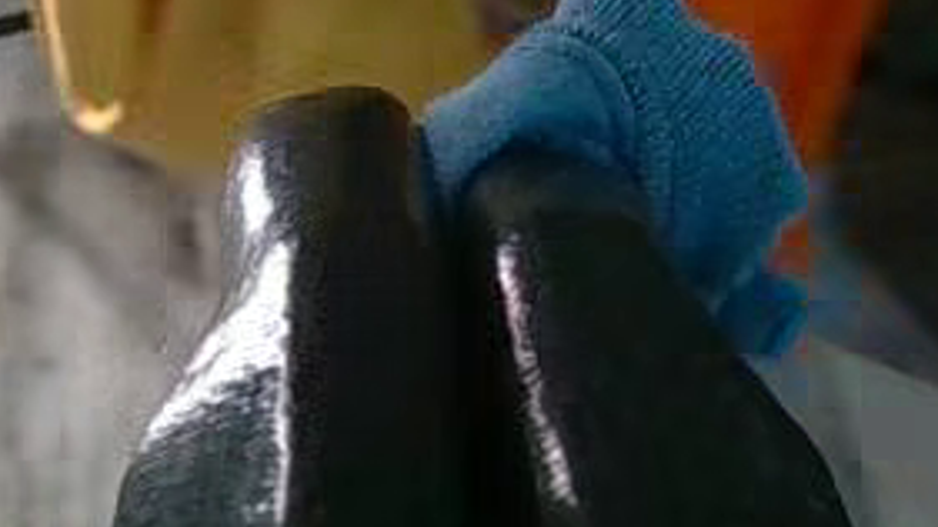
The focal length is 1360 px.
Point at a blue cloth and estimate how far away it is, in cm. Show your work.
Location: (639, 105)
Edge pixels: (514, 41), (800, 317)
Size in the image = sqrt((800 - 514)^2 + (317 - 41)^2) = 397 px
Actual size ≈ 2.8 cm
Distance from the camera = focal length * actual size / size in the image = 1360 * 2.8 / 397 = 9.6 cm
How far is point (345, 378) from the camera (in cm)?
6.4
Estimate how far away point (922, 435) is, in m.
0.893
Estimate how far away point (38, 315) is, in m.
0.947
